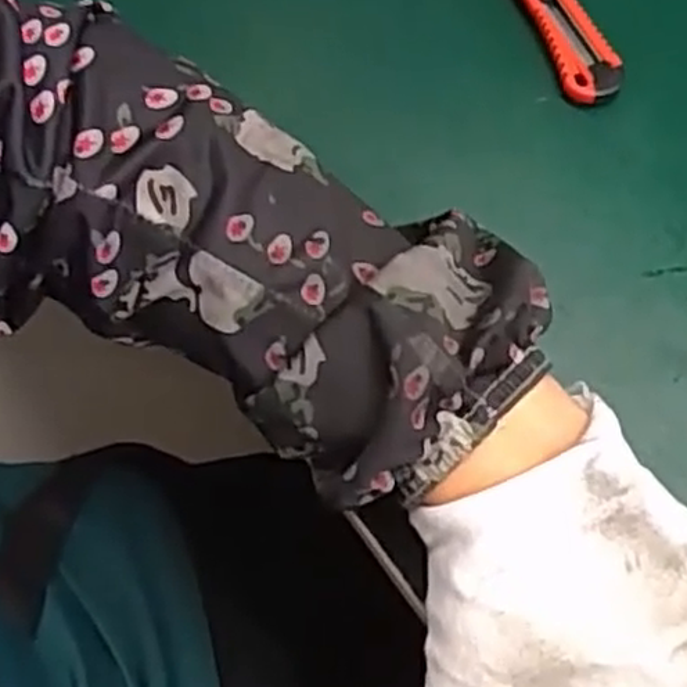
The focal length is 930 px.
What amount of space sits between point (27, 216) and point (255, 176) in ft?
0.20

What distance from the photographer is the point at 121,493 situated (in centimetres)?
52.2

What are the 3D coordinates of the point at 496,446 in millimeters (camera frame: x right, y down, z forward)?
(42, 27, 254)

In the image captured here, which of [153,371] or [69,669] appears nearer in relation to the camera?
[69,669]

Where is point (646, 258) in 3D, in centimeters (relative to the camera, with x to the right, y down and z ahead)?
(11.4, -3.2, 33.7)

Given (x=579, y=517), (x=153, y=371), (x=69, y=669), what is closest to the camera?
(x=579, y=517)

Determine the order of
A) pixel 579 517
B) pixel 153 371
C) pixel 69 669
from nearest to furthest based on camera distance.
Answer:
1. pixel 579 517
2. pixel 69 669
3. pixel 153 371

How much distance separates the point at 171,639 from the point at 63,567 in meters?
0.06

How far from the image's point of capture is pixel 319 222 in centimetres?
26.0

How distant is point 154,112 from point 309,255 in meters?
0.06

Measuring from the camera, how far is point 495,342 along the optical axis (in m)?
0.25

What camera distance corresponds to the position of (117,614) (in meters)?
0.46

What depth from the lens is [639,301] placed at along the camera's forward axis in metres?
0.33

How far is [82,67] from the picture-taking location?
261 millimetres

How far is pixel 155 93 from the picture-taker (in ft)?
0.86

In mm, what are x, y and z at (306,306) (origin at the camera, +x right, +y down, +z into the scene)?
(-9, -11, 257)

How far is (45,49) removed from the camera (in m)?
0.26

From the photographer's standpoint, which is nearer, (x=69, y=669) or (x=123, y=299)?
(x=123, y=299)

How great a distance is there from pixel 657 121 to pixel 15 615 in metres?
0.32

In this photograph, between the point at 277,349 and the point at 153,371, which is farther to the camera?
the point at 153,371

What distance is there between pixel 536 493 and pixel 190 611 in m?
0.29

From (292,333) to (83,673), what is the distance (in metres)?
0.23

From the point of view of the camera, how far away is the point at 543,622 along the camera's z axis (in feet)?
0.82
